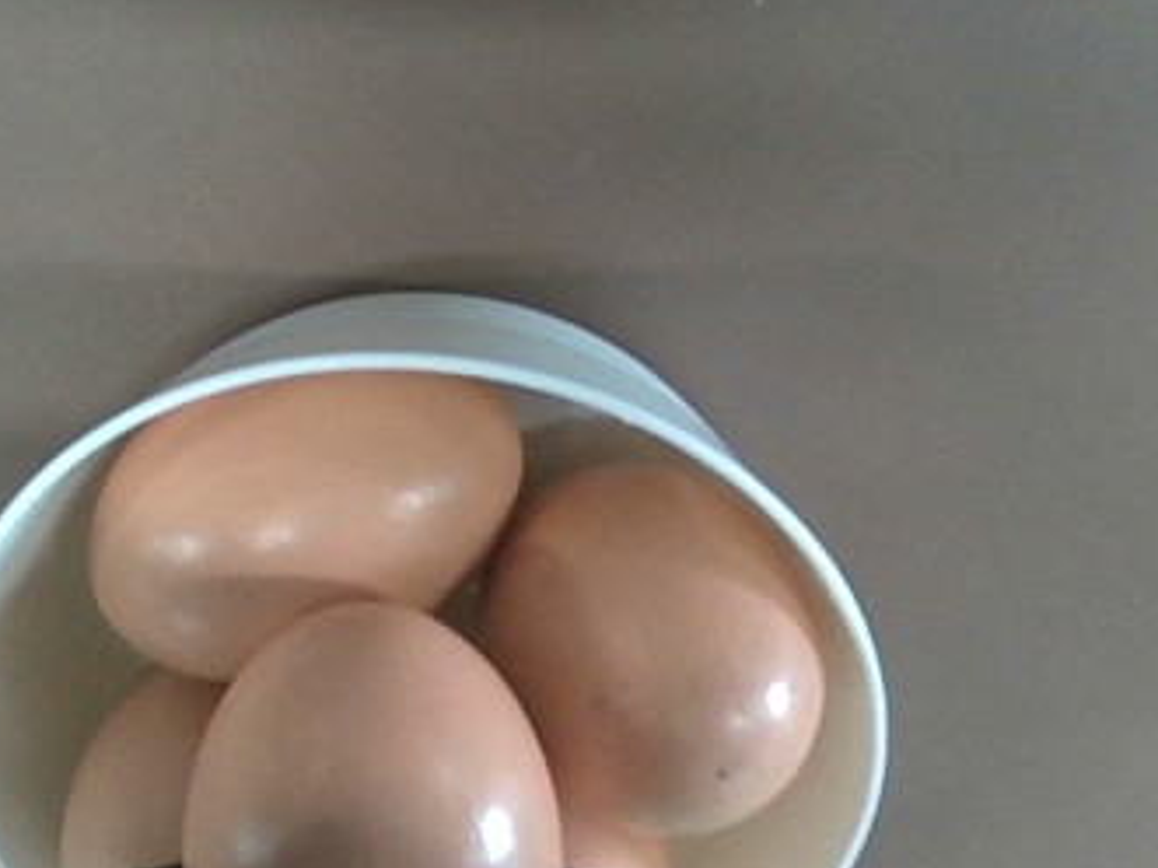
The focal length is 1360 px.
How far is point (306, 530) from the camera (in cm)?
16.4
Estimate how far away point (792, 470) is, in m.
0.202
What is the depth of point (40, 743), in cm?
18.8
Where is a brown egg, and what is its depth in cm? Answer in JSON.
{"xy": [271, 502], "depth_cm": 16.3}
